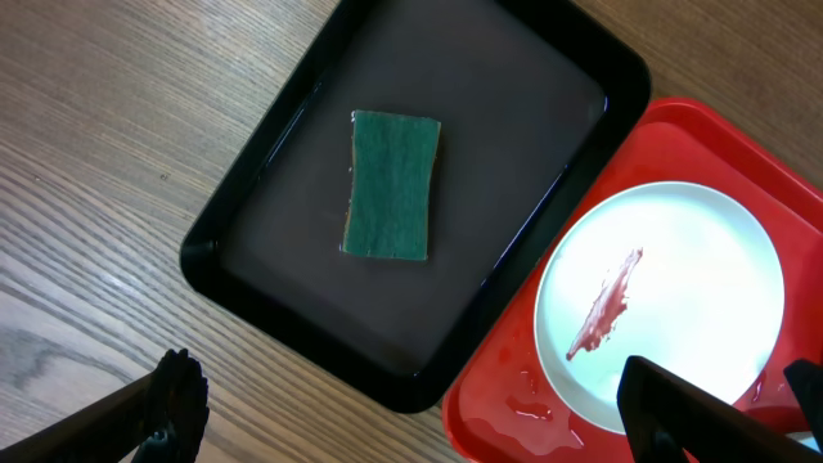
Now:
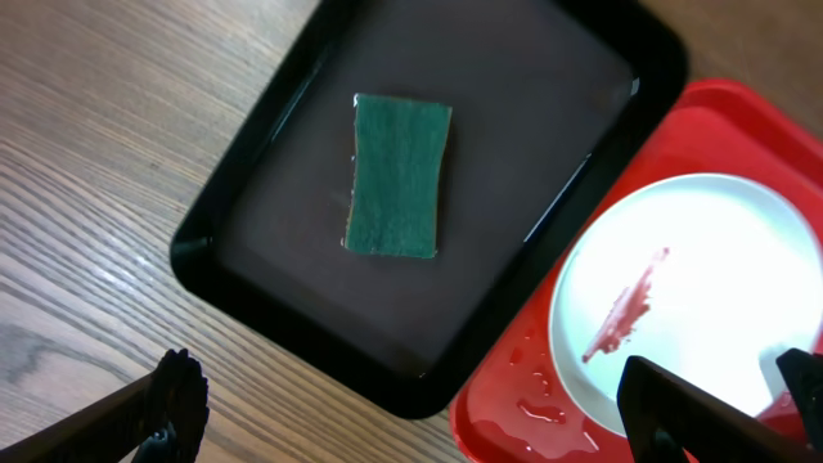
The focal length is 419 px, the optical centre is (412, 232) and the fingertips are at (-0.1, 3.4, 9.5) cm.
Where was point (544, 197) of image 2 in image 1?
[527, 203]
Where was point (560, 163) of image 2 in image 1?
[540, 173]
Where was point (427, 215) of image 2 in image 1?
[419, 220]
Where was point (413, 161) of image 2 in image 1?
[406, 171]
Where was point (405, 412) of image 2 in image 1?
[400, 407]
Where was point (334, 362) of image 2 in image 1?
[333, 361]
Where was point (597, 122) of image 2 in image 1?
[573, 136]
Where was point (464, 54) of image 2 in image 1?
[452, 74]
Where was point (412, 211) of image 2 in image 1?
[405, 217]
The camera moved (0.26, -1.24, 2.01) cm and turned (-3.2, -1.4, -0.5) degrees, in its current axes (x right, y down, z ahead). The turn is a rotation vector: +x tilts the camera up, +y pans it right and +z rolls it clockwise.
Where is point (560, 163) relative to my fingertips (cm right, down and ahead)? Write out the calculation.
Match in image 1: (540, 173)
Lens distortion: small
With the camera's turn undone = (540, 173) rotated by (3.2, 1.4, 0.5) degrees = (553, 150)
Shift in y = 150 - 163 = -13 px
Pixels from centre = 150 - 232 = -82 px
Depth = (focal length * move down - pixels from centre * move ahead) / shift = (419 * (-1.24) - (-82) * 2.01) / (-13) = (-519.56 - (-164.82)) / (-13) = -354.74 / (-13) = 27.3 cm
Right of the camera = (x - centre x) * depth / focal length = (560 - 412) * 27.3 / 419 = 9.6 cm
Down from the camera = (y - centre y) * depth / focal length = (163 - 232) * 27.3 / 419 = -4.5 cm
From the fingertips = (right, down, depth) - fingertips = (9.6, -4.5, 27.3) - (-0.1, 3.4, 9.5) = (9.7, -7.9, 17.8) cm
Would the fingertips close on that exact spot? no
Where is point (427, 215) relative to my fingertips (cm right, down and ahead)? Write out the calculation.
Match in image 1: (419, 220)
Lens distortion: small
With the camera's turn undone = (419, 220) rotated by (3.2, 1.4, 0.5) degrees = (429, 197)
Shift in y = 197 - 215 = -18 px
Pixels from centre = 197 - 232 = -35 px
Depth = (focal length * move down - pixels from centre * move ahead) / shift = (419 * (-1.24) - (-35) * 2.01) / (-18) = (-519.56 - (-70.35)) / (-18) = -449.21 / (-18) = 25.0 cm
Right of the camera = (x - centre x) * depth / focal length = (427 - 412) * 25.0 / 419 = 0.9 cm
Down from the camera = (y - centre y) * depth / focal length = (215 - 232) * 25.0 / 419 = -1.0 cm
From the fingertips = (right, down, depth) - fingertips = (0.9, -1.0, 25.0) - (-0.1, 3.4, 9.5) = (1.0, -4.4, 15.5) cm
Would the fingertips close on that exact spot? no
